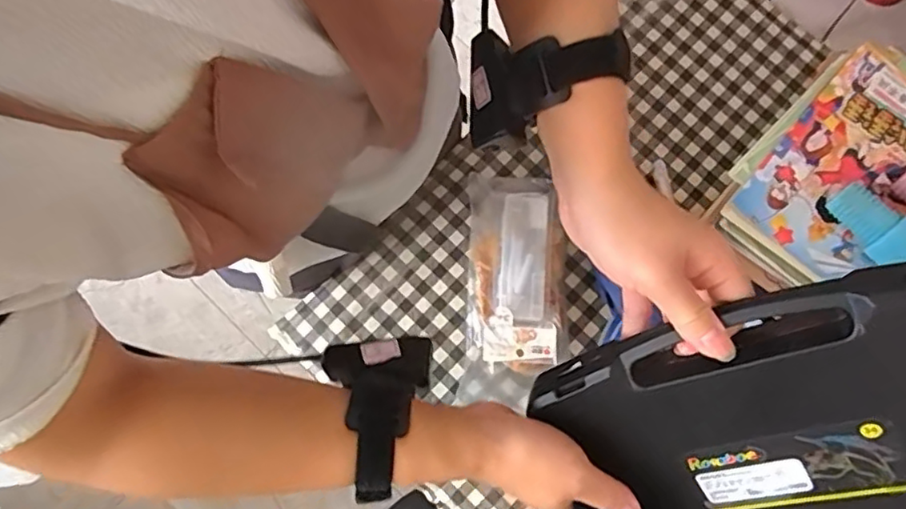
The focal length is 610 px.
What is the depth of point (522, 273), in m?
0.598
